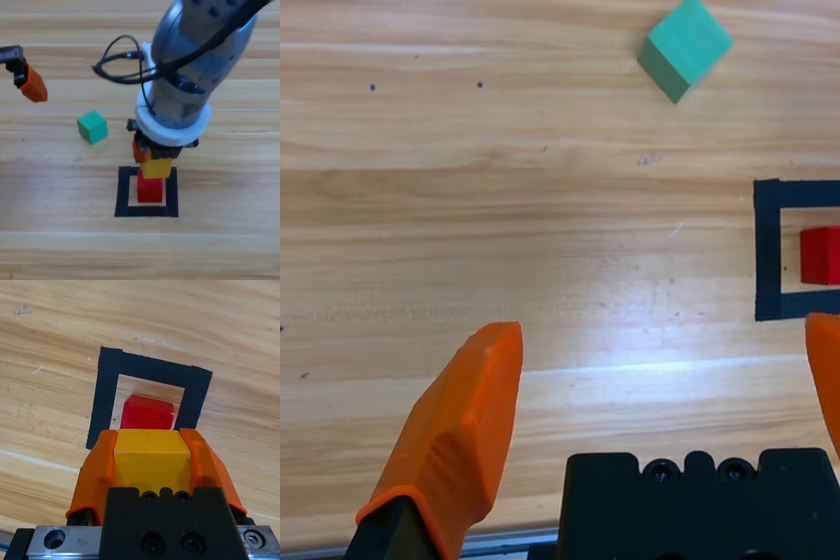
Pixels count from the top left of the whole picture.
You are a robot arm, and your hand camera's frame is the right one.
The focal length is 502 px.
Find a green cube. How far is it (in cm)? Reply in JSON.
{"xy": [685, 49], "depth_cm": 30.6}
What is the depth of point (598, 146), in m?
0.344
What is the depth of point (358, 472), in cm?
34.0
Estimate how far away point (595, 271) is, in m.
0.352
